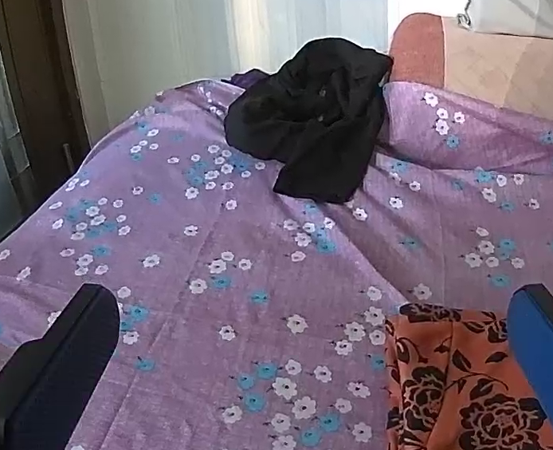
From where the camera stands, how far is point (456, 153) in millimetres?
768

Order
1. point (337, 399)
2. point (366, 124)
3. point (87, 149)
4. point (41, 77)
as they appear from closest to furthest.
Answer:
point (337, 399), point (366, 124), point (41, 77), point (87, 149)

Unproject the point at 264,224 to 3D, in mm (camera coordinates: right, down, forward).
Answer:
(-17, 0, 673)

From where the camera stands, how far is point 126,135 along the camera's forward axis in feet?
2.959

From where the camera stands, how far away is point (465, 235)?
62.1 centimetres

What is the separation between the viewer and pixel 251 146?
0.775m

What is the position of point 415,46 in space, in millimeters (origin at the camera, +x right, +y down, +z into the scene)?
(252, -319, 818)

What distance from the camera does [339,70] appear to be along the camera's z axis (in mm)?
856

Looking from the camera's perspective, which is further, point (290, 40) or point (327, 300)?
point (290, 40)

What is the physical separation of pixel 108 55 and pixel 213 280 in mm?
908

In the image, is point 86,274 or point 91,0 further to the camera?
point 91,0

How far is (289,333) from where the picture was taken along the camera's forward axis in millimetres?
506

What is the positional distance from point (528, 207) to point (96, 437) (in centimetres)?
63.2

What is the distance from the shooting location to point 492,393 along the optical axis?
0.363 metres

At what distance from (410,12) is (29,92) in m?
0.911

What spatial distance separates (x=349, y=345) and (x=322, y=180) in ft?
1.003

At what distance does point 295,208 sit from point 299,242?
74 millimetres

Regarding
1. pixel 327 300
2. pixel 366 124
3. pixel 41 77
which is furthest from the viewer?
pixel 41 77

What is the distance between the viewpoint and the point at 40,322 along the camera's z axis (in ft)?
1.703

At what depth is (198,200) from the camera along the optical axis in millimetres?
729

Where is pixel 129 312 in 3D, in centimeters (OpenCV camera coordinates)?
(-16.8, 10.3, 54.0)

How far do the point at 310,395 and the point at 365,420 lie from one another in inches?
2.25

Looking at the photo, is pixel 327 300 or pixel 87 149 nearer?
pixel 327 300
